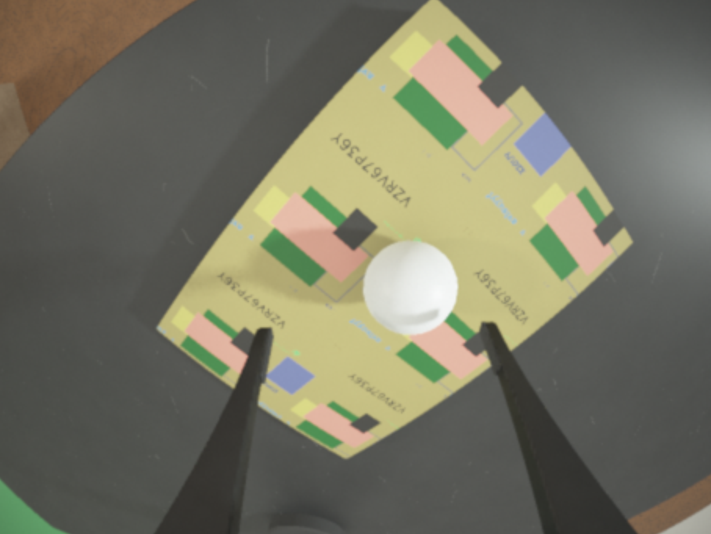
Of the book @ (x=373, y=188) and the ball @ (x=409, y=287), is the latter farther from the camera? Reply YES or NO.
NO.
how far the book @ (x=373, y=188) from the ball @ (x=409, y=287)
No need to be exact.
5 cm.
What's the depth to the surface at (x=542, y=154)? No need to be exact.
16 cm.
Distance of the surface at (x=558, y=144) from the lens? No need to be exact.
15 cm.
How far into the scene is the surface at (x=61, y=348), counting from the camera? No need to be exact.
28 cm.
How far away does the surface at (x=22, y=176) sit from the point where this was shot? No need to be exact.
20 cm.
Need depth of the surface at (x=318, y=146) from the camera. No need to be exact.
16 cm.
